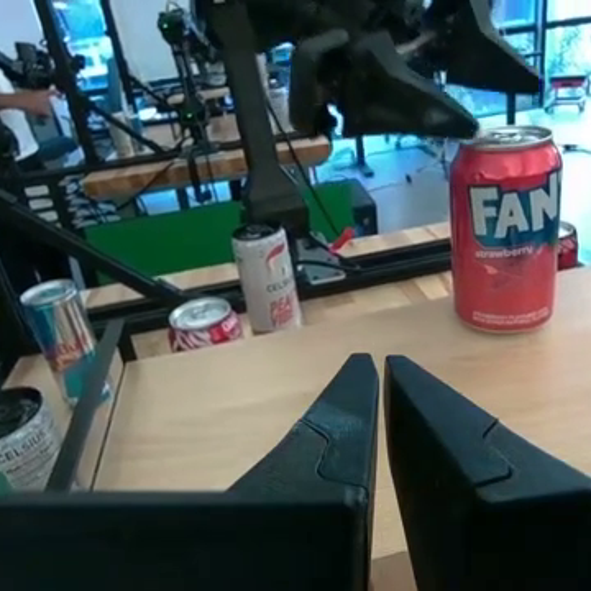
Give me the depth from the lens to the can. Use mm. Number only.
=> 310
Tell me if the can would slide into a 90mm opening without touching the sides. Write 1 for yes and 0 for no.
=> 1
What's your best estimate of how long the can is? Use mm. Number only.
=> 125
